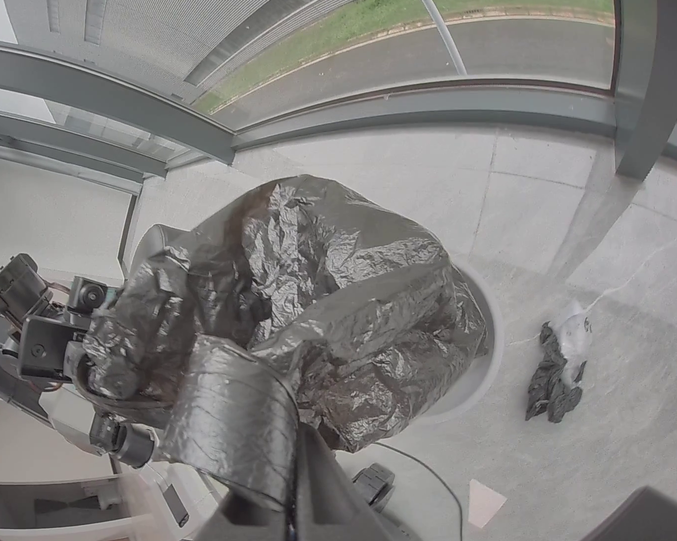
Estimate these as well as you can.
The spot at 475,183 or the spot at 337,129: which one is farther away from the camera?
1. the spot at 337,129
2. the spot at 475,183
1.
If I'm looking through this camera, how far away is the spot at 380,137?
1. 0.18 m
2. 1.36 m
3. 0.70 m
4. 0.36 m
3.
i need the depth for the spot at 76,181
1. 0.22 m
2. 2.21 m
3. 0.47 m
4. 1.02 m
2.
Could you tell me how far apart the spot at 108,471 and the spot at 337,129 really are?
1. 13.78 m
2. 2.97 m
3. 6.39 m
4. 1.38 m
3.
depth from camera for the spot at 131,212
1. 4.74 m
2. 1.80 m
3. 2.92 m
3.
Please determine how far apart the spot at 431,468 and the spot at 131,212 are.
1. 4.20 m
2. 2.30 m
1.
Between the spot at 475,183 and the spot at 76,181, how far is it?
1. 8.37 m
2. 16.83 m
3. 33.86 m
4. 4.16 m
4.
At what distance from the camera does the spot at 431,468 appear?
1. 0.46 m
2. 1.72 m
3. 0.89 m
1.
